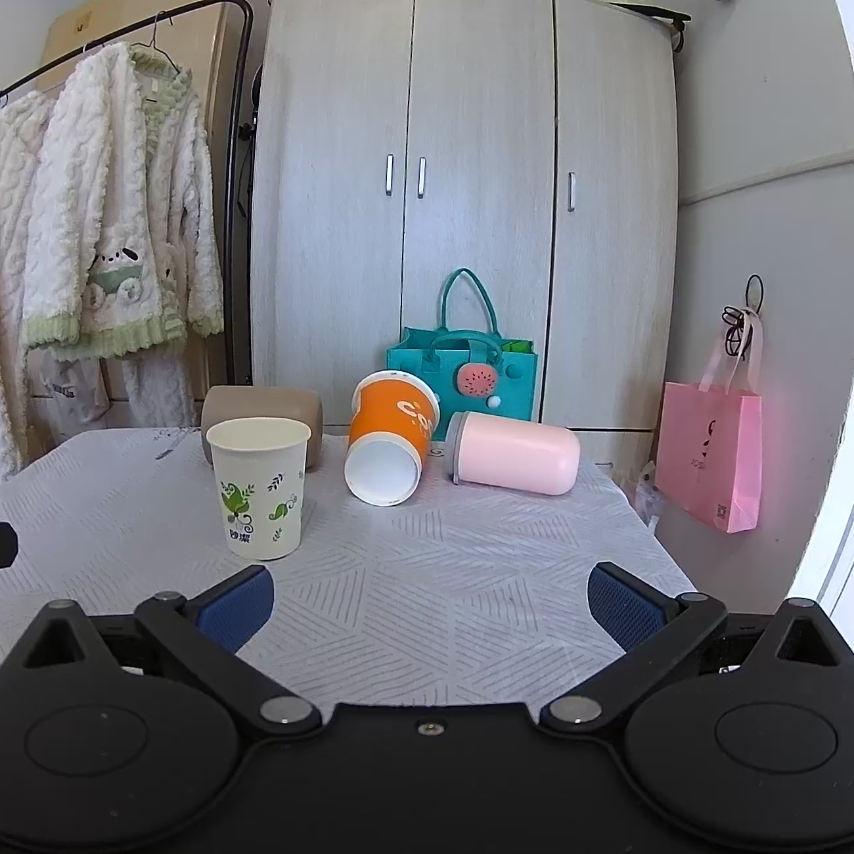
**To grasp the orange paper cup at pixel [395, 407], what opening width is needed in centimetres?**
6.7

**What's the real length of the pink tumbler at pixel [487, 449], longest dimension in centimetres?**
11.6

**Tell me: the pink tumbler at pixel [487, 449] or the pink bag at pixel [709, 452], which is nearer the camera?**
pink tumbler

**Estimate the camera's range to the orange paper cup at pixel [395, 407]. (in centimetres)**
41.8

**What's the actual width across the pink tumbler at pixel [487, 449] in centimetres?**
6.0

